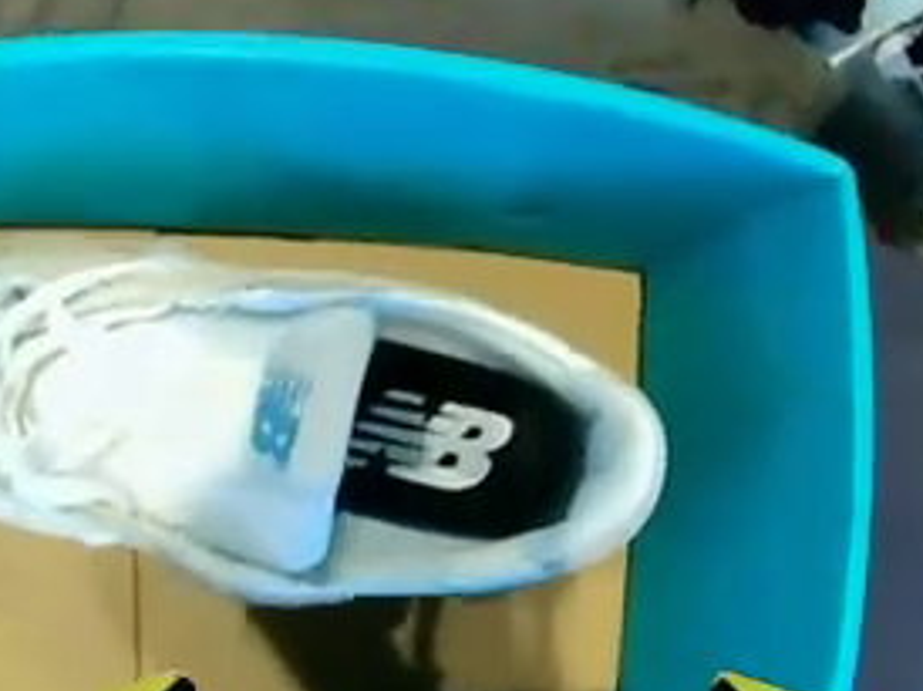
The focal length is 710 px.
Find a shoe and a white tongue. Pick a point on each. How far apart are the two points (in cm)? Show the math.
Shoe: at (314, 439), depth: about 15.8 cm
White tongue: at (240, 460), depth: about 16.0 cm
Difference across the image: about 1.9 cm
Depth difference = 16.0 - 15.8 = 0.2 cm
Straight-line distance = sqrt(difference across the image^2 + depth difference^2) = sqrt(1.9^2 + 0.2^2) = 1.9 cm
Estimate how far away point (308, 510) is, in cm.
15.8
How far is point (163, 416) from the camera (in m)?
0.17
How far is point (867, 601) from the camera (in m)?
0.35
